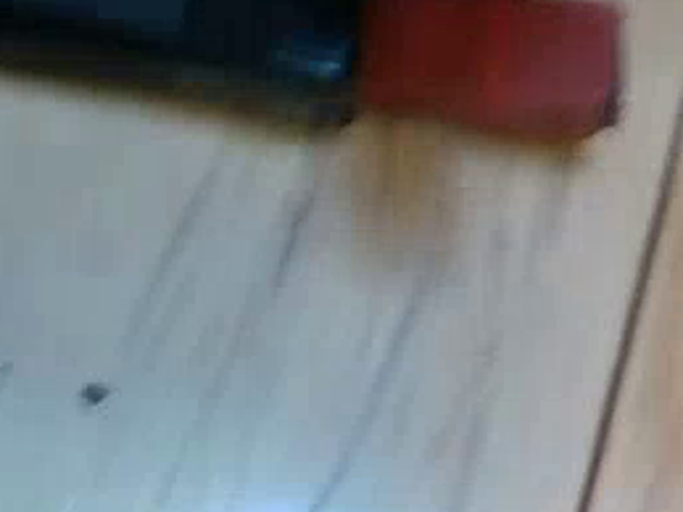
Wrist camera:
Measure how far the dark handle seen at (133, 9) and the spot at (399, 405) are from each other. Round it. Approx. 3in.
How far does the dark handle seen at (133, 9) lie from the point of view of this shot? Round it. Approx. 11in.
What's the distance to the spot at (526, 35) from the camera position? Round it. Approx. 11in.
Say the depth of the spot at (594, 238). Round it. Approx. 12in.
